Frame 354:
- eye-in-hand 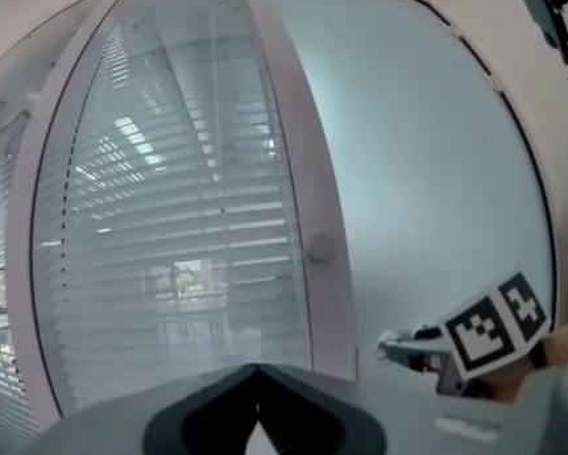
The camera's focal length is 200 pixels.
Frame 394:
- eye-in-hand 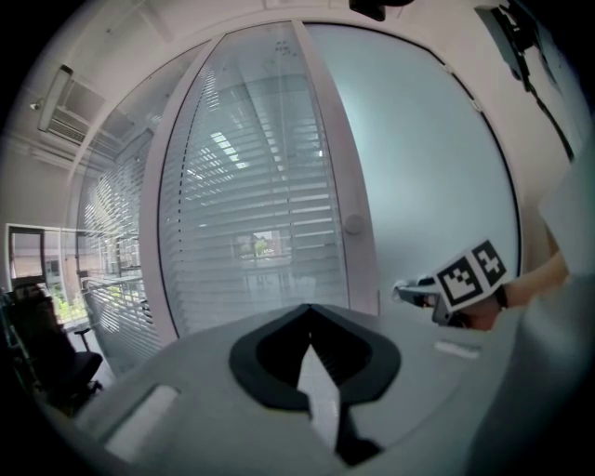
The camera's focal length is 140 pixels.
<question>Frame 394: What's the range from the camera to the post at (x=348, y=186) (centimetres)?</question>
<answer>21.5 cm</answer>
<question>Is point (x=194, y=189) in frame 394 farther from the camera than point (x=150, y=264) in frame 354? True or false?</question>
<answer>true</answer>
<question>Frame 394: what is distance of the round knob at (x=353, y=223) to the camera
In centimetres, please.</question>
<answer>21.2 cm</answer>
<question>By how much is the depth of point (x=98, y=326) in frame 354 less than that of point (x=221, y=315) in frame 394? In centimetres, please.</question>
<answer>7.3 cm</answer>
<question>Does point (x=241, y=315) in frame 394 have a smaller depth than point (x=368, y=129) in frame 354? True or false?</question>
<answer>true</answer>
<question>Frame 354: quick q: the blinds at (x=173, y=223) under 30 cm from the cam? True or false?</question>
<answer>true</answer>
